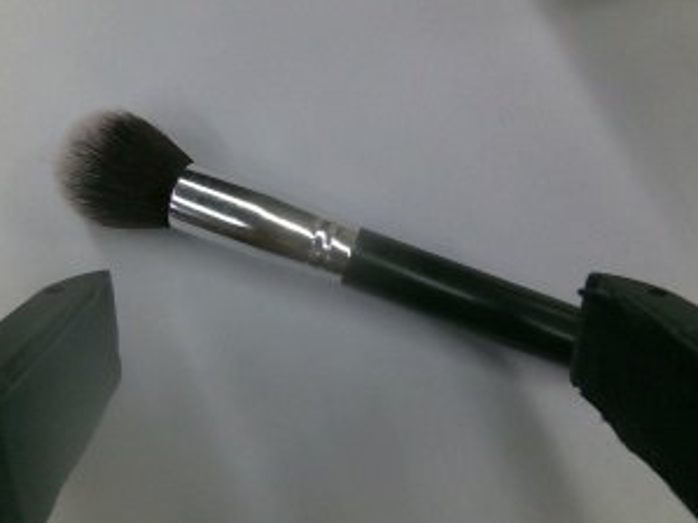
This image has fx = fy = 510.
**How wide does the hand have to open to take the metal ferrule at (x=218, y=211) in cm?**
1.5

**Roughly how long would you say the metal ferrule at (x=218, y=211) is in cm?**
5.1

